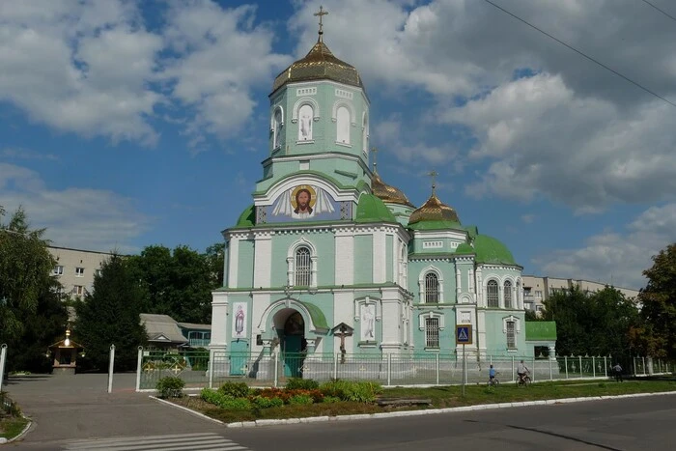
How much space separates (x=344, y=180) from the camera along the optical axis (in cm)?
3306

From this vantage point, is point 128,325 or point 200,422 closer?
point 200,422

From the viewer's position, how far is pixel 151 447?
10.9m

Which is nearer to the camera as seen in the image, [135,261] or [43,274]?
[43,274]

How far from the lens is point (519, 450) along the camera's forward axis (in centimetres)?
1073

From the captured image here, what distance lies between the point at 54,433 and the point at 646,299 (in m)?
32.1

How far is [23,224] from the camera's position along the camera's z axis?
27141 mm

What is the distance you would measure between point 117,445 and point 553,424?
9.21 metres

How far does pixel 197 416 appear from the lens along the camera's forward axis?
1473 centimetres

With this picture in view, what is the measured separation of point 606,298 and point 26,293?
45510mm

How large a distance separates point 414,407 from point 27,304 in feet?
51.7

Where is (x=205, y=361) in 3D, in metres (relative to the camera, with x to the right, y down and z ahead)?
(-4.86, 4.98, 24.08)

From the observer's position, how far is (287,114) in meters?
34.3

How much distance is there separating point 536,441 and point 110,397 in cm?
1195

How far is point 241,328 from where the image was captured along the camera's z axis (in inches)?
1235

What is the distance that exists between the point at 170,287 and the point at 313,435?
48534mm

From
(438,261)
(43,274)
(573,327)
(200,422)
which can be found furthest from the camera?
(573,327)

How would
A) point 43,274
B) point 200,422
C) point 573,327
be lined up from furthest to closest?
point 573,327, point 43,274, point 200,422

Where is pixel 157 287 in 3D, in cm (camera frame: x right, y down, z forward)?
(-1614, 554, 5900)

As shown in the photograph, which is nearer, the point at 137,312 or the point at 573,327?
the point at 137,312

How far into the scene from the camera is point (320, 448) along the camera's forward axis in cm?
1064

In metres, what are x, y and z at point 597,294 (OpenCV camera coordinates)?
(22.01, 5.82, 55.91)

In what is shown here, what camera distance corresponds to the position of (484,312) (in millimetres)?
40219
